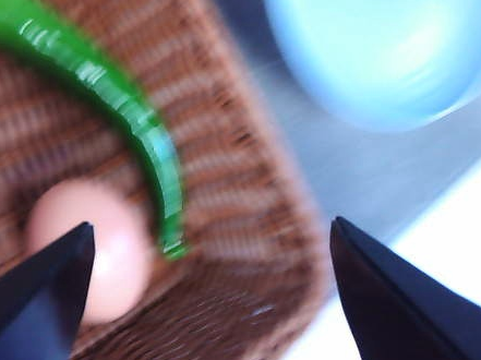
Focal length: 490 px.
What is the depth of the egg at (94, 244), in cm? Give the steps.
Physical size ≈ 5.7 cm
Opposite edges: (49, 189), (138, 299)
Size in pixels = √((138 - 49)² + (299 - 189)²) = 141 px
Distance = focal length · physical size / size in pixels = 490 · 5.7 / 141 = 19.8 cm
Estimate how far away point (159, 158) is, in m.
0.223
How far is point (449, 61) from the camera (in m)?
0.331
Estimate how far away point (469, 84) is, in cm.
32.2
